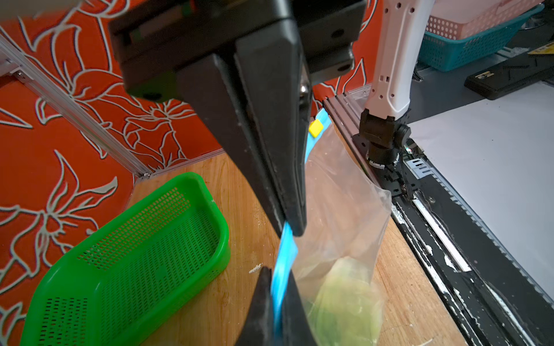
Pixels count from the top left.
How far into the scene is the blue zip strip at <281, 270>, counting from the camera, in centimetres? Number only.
8.2

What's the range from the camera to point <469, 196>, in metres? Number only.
0.375

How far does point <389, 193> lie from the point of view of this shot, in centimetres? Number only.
41.7

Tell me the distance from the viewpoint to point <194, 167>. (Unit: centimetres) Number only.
65.1

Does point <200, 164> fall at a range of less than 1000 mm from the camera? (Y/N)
Y.

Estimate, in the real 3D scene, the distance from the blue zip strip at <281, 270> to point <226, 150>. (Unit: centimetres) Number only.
5.3

